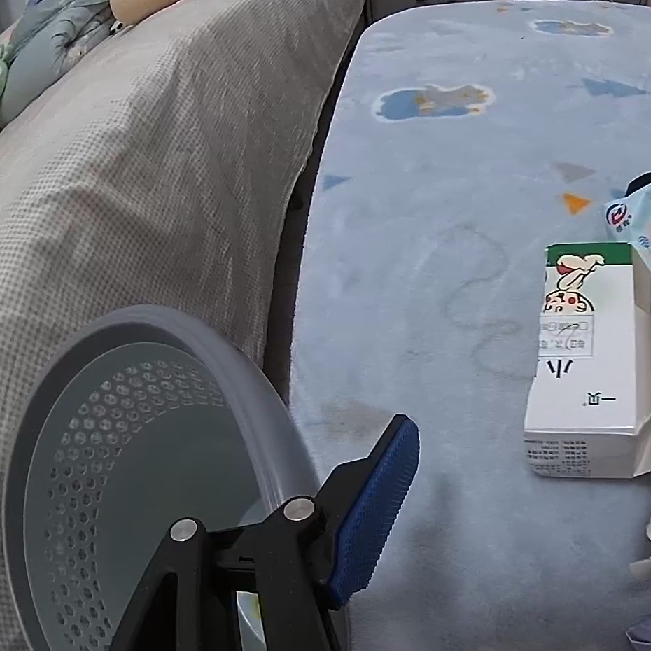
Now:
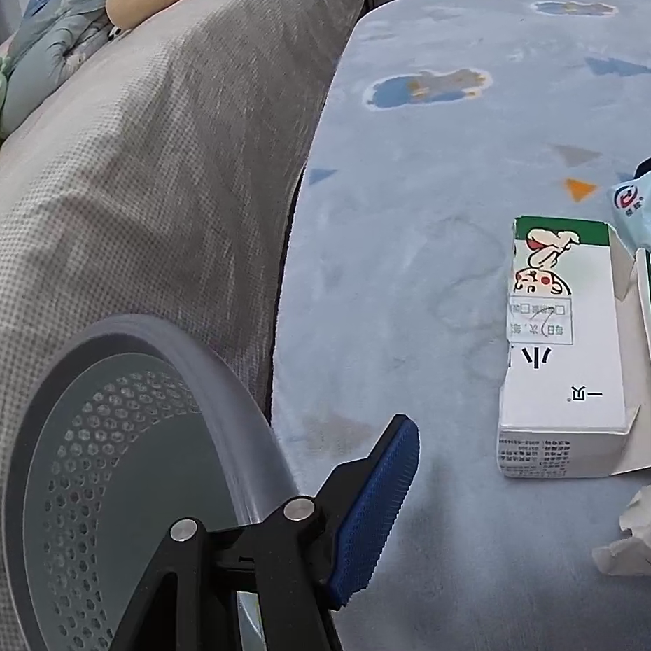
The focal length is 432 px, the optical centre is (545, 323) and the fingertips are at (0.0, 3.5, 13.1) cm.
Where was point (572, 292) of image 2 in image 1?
[595, 310]
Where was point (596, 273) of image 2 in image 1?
[616, 292]
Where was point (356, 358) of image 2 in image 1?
[373, 351]
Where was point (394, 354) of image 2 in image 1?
[408, 347]
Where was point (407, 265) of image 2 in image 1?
[419, 268]
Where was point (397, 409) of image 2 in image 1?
[404, 404]
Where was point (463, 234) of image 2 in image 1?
[471, 242]
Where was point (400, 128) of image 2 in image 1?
[409, 140]
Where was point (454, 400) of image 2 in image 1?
[464, 391]
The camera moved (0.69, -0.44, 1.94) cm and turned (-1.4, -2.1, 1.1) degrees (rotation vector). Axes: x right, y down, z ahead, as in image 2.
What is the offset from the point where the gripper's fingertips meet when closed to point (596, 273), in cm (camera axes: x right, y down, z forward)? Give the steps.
In image 1: (616, 292)
Lens distortion: too large to triangulate
Depth ~ 14.3 cm
Right of the camera = (x - centre x) * depth / focal length = (596 - 545) * 14.3 / 432 = 1.7 cm
Down from the camera = (y - centre y) * depth / focal length = (273 - 323) * 14.3 / 432 = -1.7 cm
From the fingertips = (right, down, depth) - fingertips = (1.7, -1.7, 14.3) - (0.0, 3.5, 13.1) = (1.7, -5.2, 1.2) cm
Would closing now pinch that exact spot? no
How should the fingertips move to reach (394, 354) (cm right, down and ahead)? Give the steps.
In image 1: (408, 347)
Lens distortion: small
Corrected for the turn = (408, 347) rotated by (1.4, 2.1, -1.1) degrees = (426, 339)
Shift in x = 426 - 394 = 32 px
Pixels from centre = 426 - 545 = -119 px
Depth = (focal length * move right - pixels from centre * move ahead) / shift = (432 * 0.69 - (-119) * 1.94) / 32 = (298.08 - (-230.86)) / 32 = 528.94 / 32 = 16.5 cm
Right of the camera ~ -6.0 cm
Down from the camera ~ 1.3 cm
From the fingertips = (right, down, depth) - fingertips = (-6.0, 1.3, 16.5) - (0.0, 3.5, 13.1) = (-6.0, -2.2, 3.4) cm
Would closing now pinch that exact spot? no
